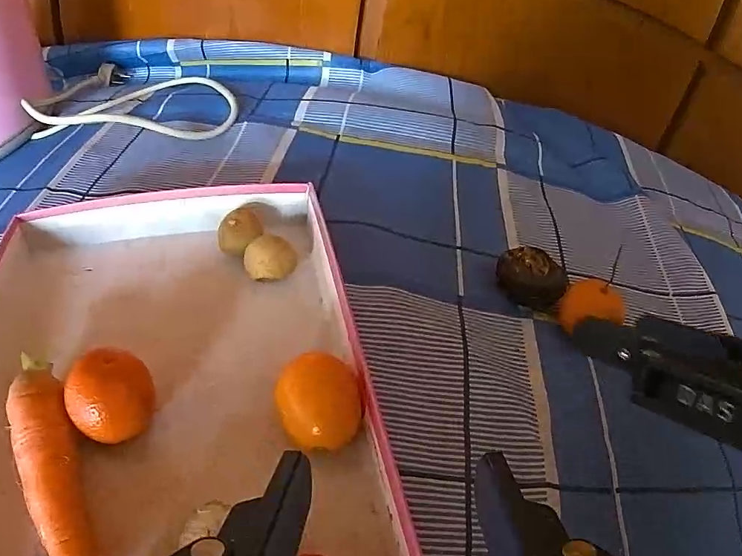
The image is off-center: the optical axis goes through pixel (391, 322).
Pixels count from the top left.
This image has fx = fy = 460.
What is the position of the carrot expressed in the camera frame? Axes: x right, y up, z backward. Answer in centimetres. -13.2, -3.3, -13.4
